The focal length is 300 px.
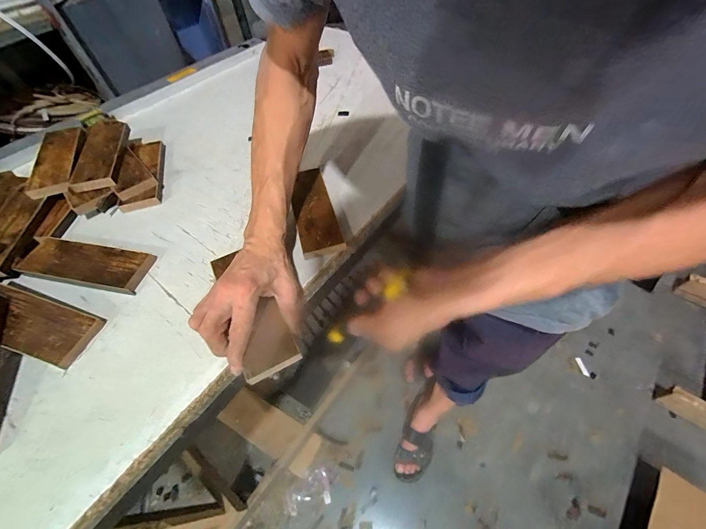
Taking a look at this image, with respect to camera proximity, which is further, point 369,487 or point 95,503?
point 369,487

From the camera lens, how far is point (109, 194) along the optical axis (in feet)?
1.54

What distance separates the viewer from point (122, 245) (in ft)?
1.42

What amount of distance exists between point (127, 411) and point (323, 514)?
0.81 meters

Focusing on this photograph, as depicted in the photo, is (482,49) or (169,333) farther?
(169,333)

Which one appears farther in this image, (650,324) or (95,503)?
(650,324)

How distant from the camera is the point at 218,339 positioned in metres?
0.30

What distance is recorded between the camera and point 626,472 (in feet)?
2.80

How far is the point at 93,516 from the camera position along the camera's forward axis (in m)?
0.27

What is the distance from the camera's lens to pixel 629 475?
0.85m

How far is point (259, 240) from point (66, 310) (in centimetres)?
25.0

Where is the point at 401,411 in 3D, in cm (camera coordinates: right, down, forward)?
(16.8, 50.4, 102.2)

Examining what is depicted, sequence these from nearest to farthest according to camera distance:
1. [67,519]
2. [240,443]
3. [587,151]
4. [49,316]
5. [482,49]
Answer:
[482,49]
[587,151]
[67,519]
[49,316]
[240,443]

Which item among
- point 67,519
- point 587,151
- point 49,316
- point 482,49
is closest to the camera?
point 482,49

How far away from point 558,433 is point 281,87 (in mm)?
1204

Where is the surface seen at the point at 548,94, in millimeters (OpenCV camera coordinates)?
(108, -94, 165)

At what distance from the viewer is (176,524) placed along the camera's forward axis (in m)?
0.50

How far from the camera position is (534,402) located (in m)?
1.00

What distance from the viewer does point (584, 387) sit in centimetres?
102.5

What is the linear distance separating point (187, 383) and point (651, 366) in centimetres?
143.7

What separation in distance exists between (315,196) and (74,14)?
189.1 cm

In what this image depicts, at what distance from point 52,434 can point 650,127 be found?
1.762ft

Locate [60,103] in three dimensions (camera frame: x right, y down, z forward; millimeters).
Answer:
(-1500, -825, 1527)
